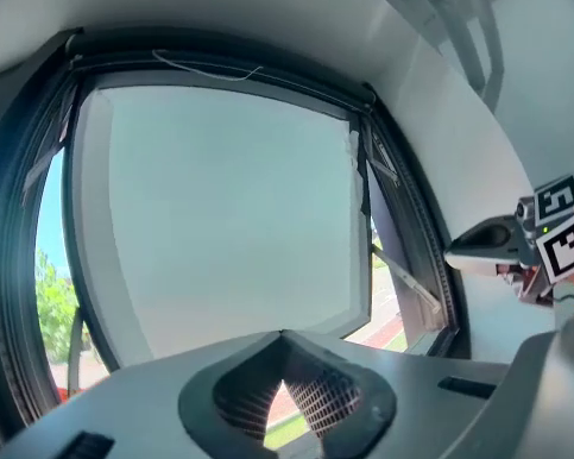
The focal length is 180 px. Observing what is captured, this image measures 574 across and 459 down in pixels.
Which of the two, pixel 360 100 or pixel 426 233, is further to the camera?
pixel 360 100

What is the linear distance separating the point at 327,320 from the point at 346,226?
0.323 metres

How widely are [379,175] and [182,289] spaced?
2.190ft

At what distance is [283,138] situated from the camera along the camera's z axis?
1.551ft

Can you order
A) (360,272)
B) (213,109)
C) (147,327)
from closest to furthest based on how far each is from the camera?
1. (147,327)
2. (213,109)
3. (360,272)

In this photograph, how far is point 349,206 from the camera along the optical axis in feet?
1.949

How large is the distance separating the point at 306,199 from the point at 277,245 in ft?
0.517

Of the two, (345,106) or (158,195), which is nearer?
(158,195)

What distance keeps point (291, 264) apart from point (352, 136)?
49.3 centimetres

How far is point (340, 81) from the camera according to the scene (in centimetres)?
44.2

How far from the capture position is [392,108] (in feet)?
1.648

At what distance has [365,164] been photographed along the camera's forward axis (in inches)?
22.76

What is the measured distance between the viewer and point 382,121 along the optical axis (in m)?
0.509

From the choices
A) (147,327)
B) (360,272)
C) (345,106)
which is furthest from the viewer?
(360,272)

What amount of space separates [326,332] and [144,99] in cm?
83.5

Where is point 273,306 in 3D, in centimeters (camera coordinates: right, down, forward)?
(-3.5, 20.6, 45.7)

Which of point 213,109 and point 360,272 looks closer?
point 213,109

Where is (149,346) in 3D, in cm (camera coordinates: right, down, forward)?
(-31.1, 26.2, 29.8)

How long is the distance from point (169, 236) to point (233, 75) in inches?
15.11

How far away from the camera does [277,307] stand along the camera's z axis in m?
0.461

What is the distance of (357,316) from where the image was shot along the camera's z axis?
613 mm

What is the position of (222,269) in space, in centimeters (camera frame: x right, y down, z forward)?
(-14.8, 9.1, 39.3)

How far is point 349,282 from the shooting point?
0.601m
